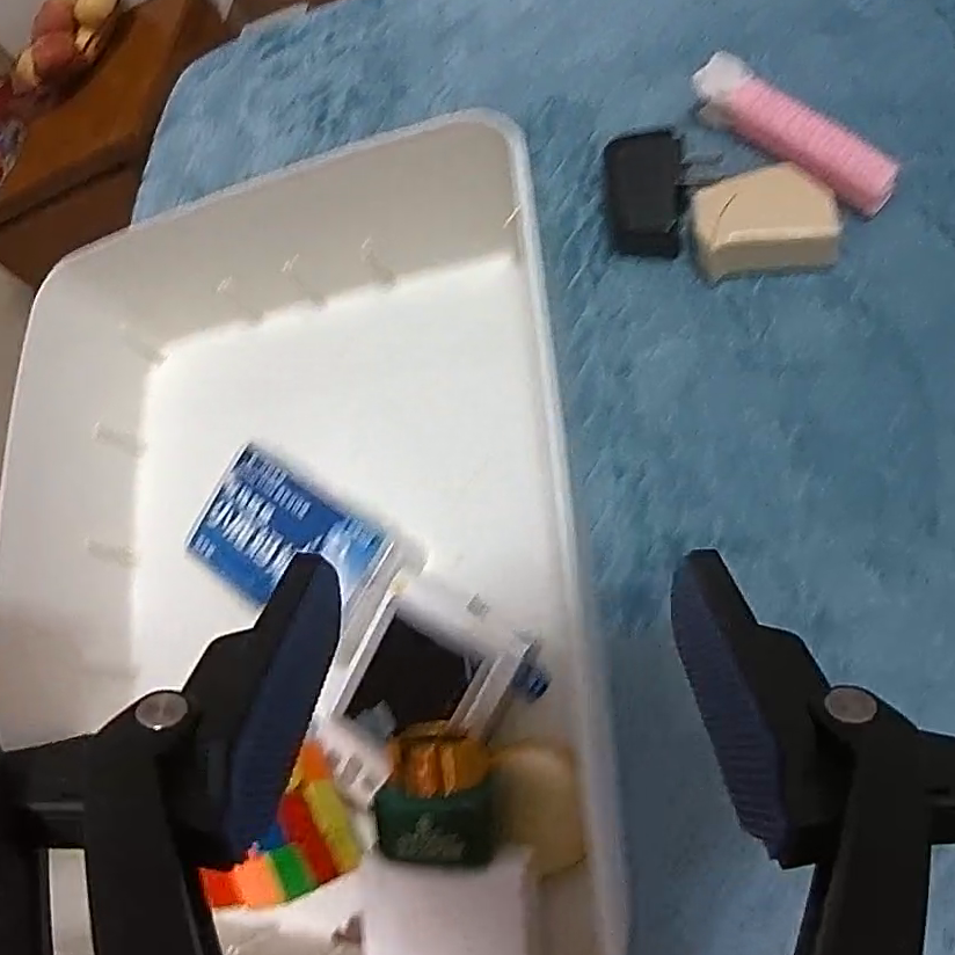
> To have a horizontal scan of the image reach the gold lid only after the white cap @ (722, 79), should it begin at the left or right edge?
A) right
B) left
A) right
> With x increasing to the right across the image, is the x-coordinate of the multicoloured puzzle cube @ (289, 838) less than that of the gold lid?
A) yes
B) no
A) yes
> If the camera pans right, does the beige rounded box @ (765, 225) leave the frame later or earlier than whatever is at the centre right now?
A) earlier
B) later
B) later
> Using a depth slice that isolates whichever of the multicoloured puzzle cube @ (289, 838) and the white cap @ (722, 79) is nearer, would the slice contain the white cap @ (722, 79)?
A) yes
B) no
B) no
